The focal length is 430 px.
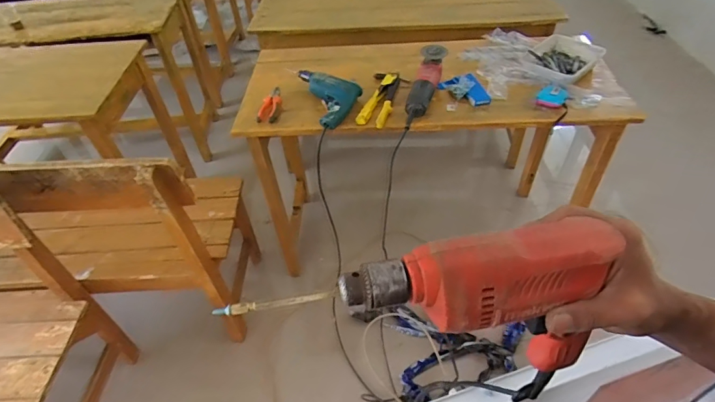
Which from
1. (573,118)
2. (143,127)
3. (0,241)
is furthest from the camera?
(143,127)

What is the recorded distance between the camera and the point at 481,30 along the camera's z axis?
60.26 inches

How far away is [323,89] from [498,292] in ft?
3.293

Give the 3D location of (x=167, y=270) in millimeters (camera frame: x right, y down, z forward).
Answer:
(-538, 197, 1206)

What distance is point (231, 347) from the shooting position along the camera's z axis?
1509 millimetres

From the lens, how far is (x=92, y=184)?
951mm

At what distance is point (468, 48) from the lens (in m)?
1.400

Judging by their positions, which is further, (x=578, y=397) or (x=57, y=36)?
(x=57, y=36)

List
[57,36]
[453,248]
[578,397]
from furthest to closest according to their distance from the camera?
[57,36]
[578,397]
[453,248]

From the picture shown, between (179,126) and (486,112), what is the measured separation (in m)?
1.465

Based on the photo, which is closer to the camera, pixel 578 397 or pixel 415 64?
pixel 578 397

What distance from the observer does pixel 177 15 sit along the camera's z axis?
1934mm

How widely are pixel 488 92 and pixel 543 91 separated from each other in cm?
15.0

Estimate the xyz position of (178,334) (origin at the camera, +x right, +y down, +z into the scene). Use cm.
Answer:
(-61.9, 46.1, 146.9)

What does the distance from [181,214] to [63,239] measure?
515mm

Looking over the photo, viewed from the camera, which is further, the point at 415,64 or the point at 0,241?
the point at 415,64

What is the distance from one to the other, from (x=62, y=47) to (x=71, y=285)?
95.5 cm

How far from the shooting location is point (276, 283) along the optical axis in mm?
1682

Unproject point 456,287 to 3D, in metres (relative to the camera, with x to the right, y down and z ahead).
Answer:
(0.068, 0.059, 0.291)

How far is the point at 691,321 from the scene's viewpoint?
34.3cm

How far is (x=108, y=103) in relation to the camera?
1.338 m

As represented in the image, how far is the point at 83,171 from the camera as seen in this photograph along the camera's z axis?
3.035 feet

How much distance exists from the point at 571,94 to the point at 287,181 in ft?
4.181
